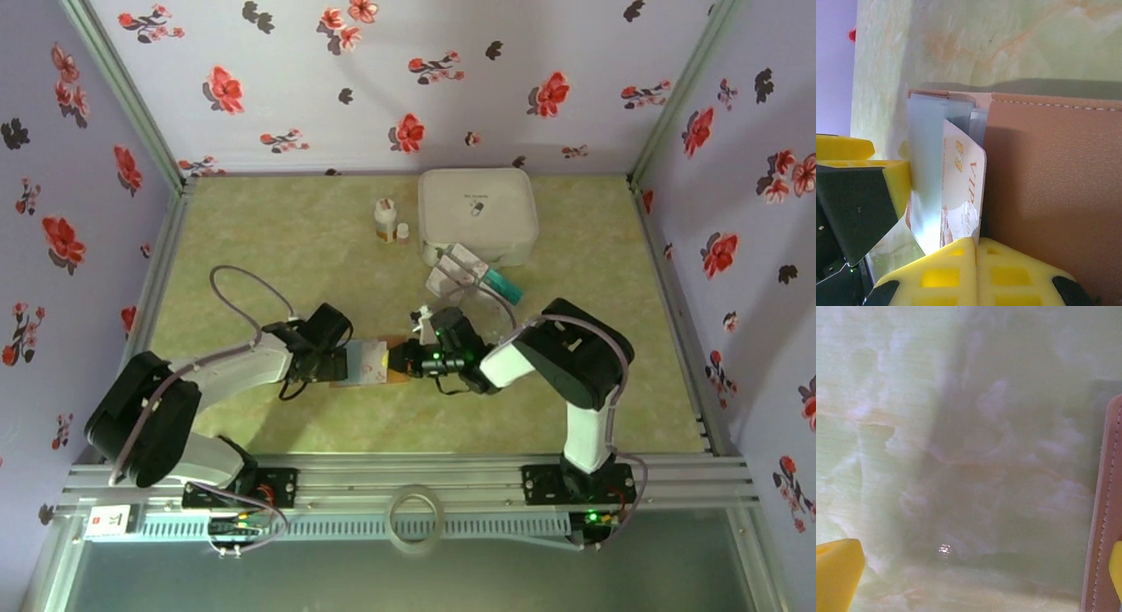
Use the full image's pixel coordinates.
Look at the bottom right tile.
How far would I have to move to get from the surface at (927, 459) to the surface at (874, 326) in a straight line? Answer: 57 mm
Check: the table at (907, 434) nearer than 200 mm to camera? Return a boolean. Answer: true
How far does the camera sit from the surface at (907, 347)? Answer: 99 mm
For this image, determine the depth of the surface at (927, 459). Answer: 102 mm
